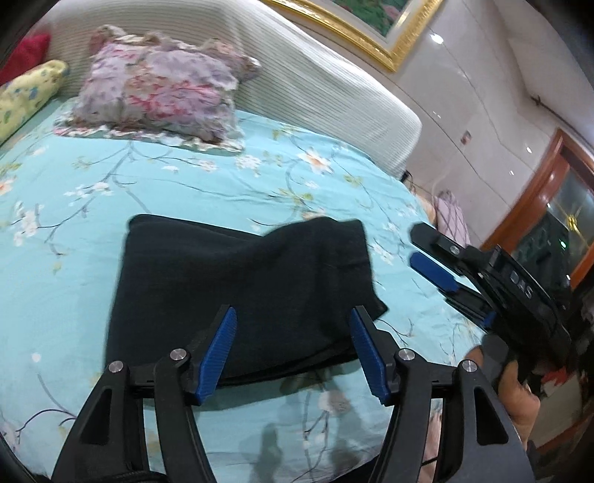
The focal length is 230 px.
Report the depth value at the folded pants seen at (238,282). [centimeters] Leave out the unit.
16.8
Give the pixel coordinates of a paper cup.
Can't see any paper cup.
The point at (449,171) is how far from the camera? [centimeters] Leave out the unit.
121.6
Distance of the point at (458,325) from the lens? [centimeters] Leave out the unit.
35.0
